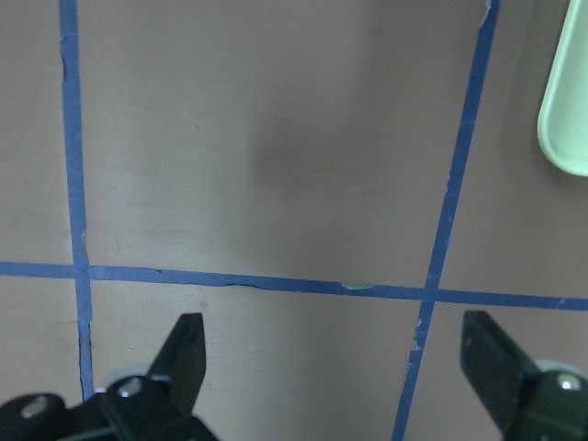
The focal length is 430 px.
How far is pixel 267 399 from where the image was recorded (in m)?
0.318

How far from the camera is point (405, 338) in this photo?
309 mm

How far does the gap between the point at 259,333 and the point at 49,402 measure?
0.696ft

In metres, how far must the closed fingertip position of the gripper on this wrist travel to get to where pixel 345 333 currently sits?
0.153

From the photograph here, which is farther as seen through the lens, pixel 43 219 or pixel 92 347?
pixel 92 347

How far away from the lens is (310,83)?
253mm

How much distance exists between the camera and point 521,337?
0.315 metres

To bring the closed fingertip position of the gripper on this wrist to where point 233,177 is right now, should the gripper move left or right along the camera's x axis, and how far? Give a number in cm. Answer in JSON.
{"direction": "left", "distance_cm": 5.3}

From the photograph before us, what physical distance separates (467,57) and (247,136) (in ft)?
0.453

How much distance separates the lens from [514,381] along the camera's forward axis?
10.8cm

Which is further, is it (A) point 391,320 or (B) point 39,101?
(A) point 391,320

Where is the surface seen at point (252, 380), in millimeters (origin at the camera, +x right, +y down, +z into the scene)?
(-36, 118, 312)

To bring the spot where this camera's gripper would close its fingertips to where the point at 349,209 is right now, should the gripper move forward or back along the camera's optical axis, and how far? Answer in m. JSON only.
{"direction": "forward", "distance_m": 0.118}

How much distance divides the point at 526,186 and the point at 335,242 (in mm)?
129

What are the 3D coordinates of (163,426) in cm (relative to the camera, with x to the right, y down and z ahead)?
(-2.6, 3.9, 8.0)

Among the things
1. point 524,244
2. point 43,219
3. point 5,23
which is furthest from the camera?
point 524,244

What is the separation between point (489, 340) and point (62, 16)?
0.261 m

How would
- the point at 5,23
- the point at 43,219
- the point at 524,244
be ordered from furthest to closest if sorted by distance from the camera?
the point at 524,244 → the point at 43,219 → the point at 5,23

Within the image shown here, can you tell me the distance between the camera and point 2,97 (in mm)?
246

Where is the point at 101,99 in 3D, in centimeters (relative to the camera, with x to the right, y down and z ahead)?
(-11.6, -6.9, 24.9)

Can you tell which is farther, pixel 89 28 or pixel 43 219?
pixel 43 219

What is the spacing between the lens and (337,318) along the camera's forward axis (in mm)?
301

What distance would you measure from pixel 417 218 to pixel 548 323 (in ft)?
0.438

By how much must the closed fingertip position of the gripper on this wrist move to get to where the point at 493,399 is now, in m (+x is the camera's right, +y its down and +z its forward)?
(0.042, 0.012, -0.039)

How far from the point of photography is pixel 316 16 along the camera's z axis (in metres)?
0.242

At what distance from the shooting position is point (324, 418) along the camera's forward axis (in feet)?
1.071

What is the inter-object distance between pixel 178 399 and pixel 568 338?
0.311 meters
